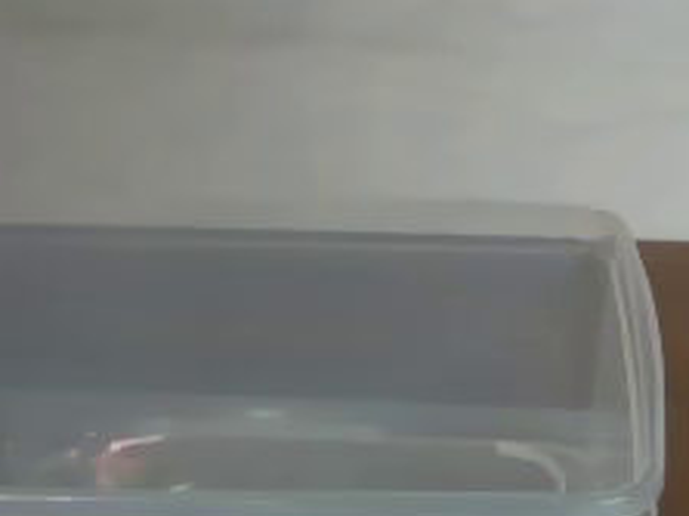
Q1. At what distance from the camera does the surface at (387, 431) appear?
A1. Estimated at 429 millimetres.

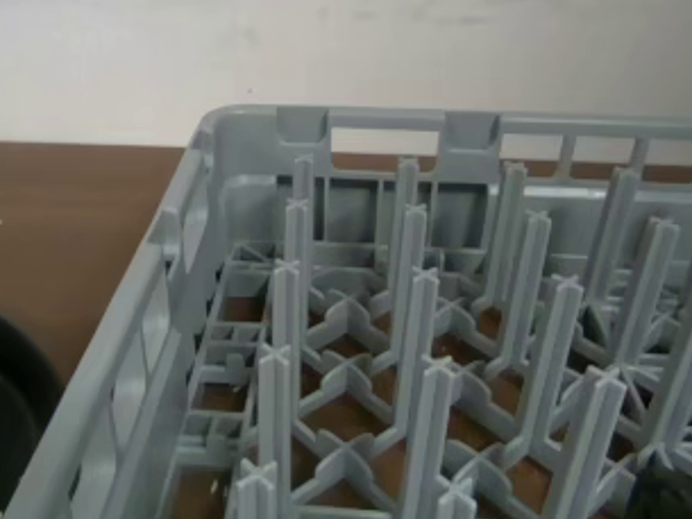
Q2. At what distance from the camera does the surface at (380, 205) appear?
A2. Estimated at 454 millimetres.

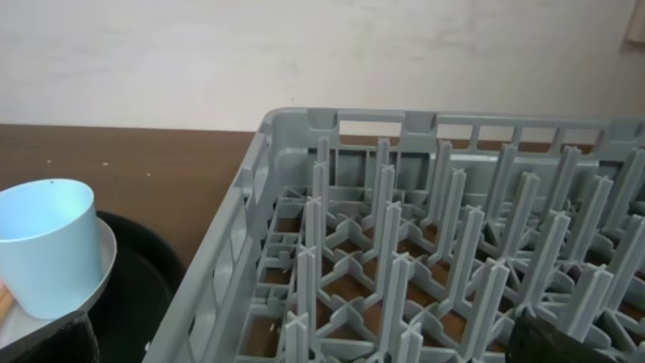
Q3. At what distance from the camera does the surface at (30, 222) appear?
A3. Estimated at 290 millimetres.

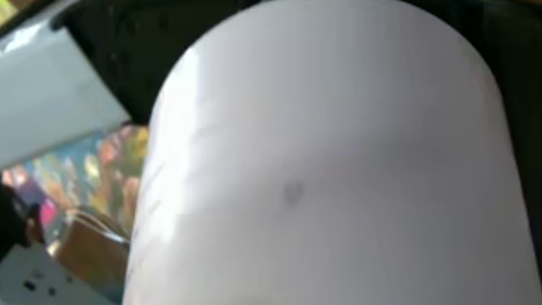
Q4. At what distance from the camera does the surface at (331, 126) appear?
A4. Estimated at 82 millimetres.

